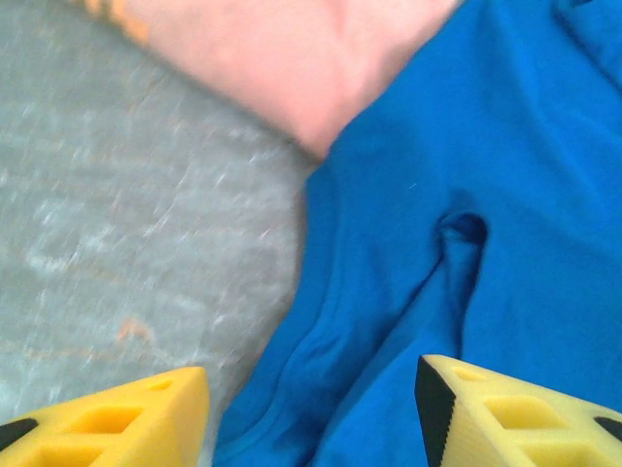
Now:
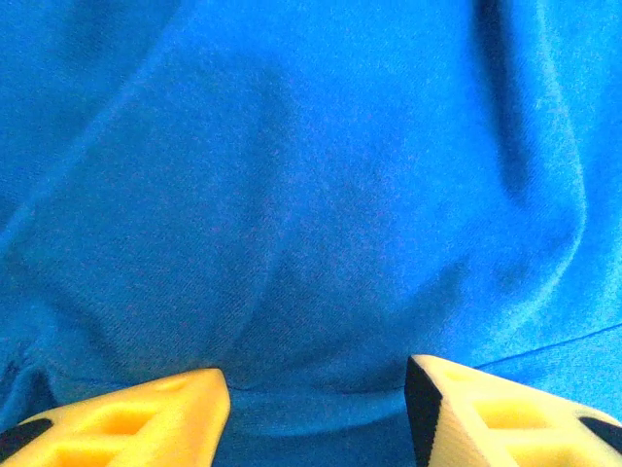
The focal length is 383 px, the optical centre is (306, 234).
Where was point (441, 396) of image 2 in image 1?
on the gripper
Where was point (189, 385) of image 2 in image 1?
on the gripper
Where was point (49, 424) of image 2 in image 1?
on the gripper
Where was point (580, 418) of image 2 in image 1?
on the gripper
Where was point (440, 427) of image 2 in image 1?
on the gripper
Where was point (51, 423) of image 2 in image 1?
on the gripper
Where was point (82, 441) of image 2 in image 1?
on the gripper
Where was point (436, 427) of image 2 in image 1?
on the gripper
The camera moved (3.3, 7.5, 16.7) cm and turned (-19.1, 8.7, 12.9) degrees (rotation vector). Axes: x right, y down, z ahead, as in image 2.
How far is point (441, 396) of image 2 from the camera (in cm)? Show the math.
Match in image 1: it moves with the camera, so can't triangulate
Estimated depth ≈ 7.1 cm
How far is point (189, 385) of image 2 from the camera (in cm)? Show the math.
Match in image 1: it moves with the camera, so can't triangulate
Estimated depth ≈ 8.0 cm
